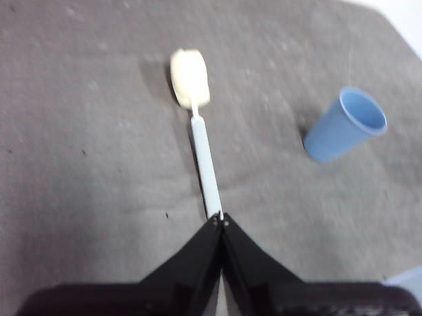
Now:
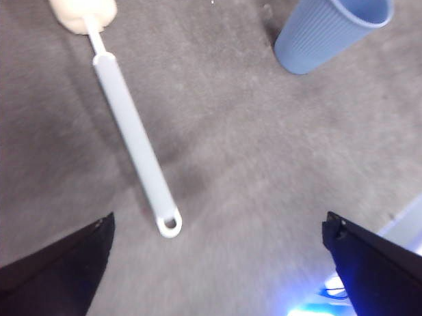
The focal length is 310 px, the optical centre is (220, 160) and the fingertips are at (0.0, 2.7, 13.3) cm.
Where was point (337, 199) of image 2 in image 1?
[340, 252]
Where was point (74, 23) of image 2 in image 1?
[184, 99]
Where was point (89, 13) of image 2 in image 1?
[194, 96]
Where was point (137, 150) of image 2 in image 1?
[206, 174]
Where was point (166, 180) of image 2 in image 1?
[219, 199]
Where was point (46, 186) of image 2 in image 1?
[146, 181]
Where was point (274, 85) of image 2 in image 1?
[301, 163]
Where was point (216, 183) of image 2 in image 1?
[251, 212]
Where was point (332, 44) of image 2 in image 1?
[344, 140]
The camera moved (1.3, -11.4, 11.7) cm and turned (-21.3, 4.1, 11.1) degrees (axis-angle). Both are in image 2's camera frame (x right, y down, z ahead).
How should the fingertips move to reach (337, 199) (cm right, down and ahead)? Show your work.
Same point in image 1: (340, 252)
Lens distortion: small
Corrected for the turn = (340, 252) rotated by (21.3, -4.1, -11.1) degrees = (316, 113)
Parallax in y = 113 - 199 = -86 px
Pixels from centre = 113 - 160 = -47 px
Depth = (focal length * move down - pixels from centre * move ahead) / parallax = (310 * (-11.4) - (-47) * 11.7) / (-86) = (-3534 - (-549.9)) / (-86) = -2984.1 / (-86) = 34.7 cm
Right of the camera = (x - centre x) * depth / focal length = (337 - 220) * 34.7 / 310 = 13.1 cm
Down from the camera = (y - centre y) * depth / focal length = (199 - 160) * 34.7 / 310 = 4.4 cm
From the fingertips = (right, down, depth) - fingertips = (13.1, 4.4, 34.7) - (0.0, 2.7, 13.3) = (13.1, 1.7, 21.4) cm
Would the fingertips close on that exact spot? no
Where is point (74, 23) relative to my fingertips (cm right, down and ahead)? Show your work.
Same point in image 1: (184, 99)
Lens distortion: small
Corrected for the turn = (184, 99) rotated by (21.3, -4.1, -11.1) degrees = (128, -25)
Parallax in x = 128 - 74 = 54 px
Pixels from centre = 128 - 220 = -92 px
Depth = (focal length * move right - pixels from centre * move ahead) / parallax = (310 * 1.3 - (-92) * 11.7) / 54 = (403 - (-1076.4)) / 54 = 1479.4 / 54 = 27.4 cm
Right of the camera = (x - centre x) * depth / focal length = (74 - 220) * 27.4 / 310 = -12.9 cm
Down from the camera = (y - centre y) * depth / focal length = (23 - 160) * 27.4 / 310 = -12.1 cm
From the fingertips = (right, down, depth) - fingertips = (-12.9, -12.1, 27.4) - (0.0, 2.7, 13.3) = (-12.9, -14.8, 14.1) cm
Would the fingertips close on that exact spot? no
